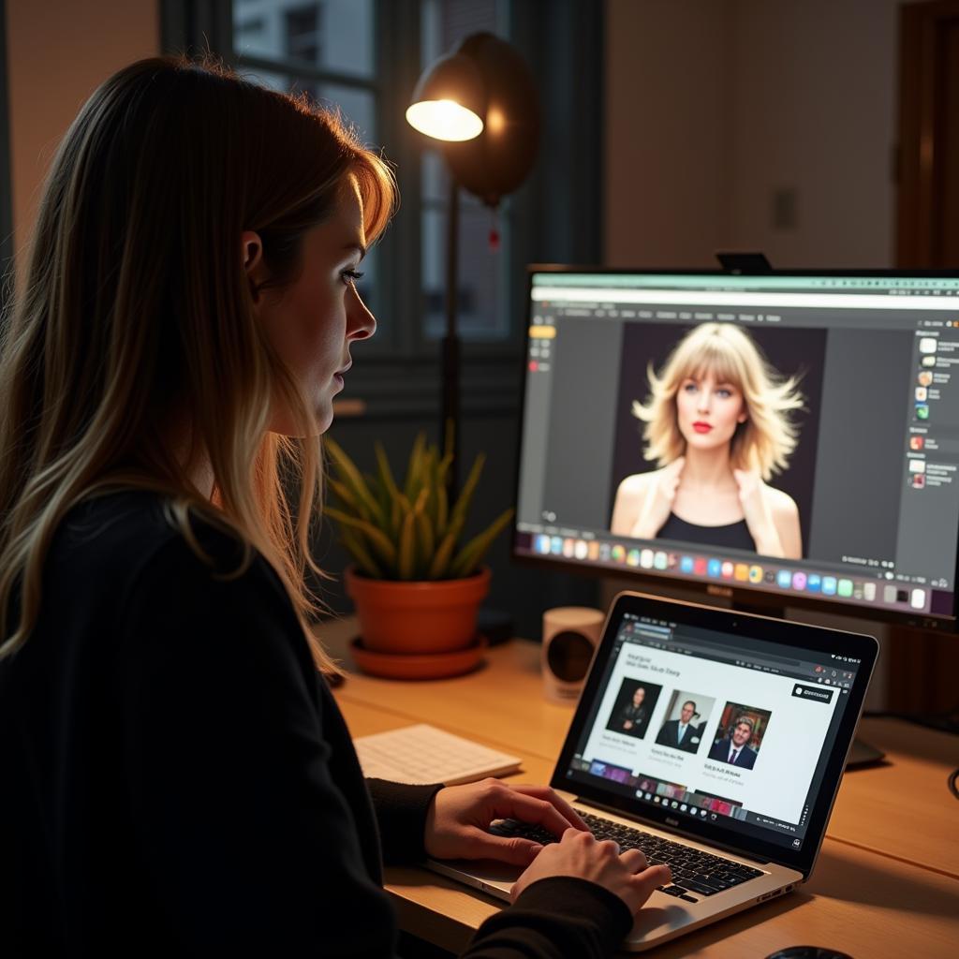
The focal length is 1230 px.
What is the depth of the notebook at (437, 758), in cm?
128.0
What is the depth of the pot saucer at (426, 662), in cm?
160.5
